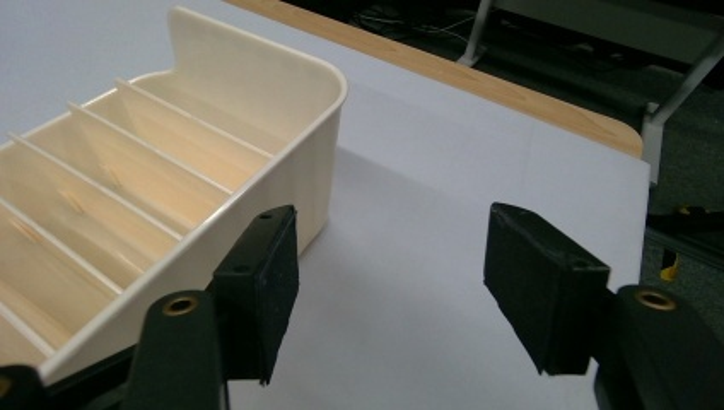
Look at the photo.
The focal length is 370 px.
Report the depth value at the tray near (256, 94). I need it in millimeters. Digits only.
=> 201
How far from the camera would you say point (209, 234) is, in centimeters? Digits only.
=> 11.1
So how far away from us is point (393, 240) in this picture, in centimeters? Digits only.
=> 22.4
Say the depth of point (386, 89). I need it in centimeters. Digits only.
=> 32.2
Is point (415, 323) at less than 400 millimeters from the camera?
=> yep
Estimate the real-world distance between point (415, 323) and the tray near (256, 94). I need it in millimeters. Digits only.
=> 149
